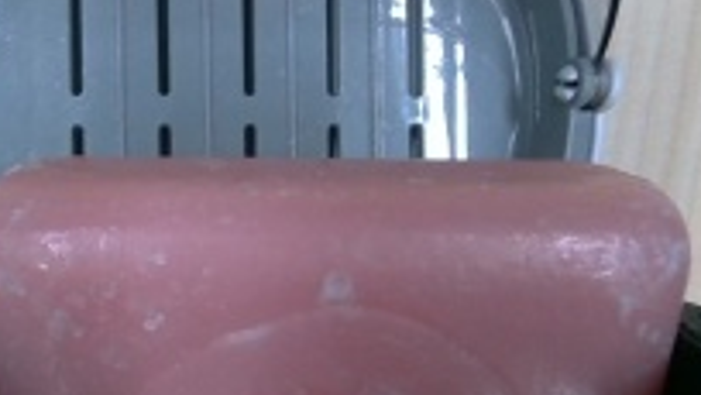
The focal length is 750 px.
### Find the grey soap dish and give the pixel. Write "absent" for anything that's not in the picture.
<245, 32>

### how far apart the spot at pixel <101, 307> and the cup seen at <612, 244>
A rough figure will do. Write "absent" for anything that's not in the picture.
absent

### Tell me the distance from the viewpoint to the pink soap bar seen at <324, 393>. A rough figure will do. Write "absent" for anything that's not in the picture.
7 centimetres

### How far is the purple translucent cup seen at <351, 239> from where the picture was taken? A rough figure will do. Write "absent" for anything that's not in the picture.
absent

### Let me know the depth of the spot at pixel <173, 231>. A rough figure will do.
7 centimetres

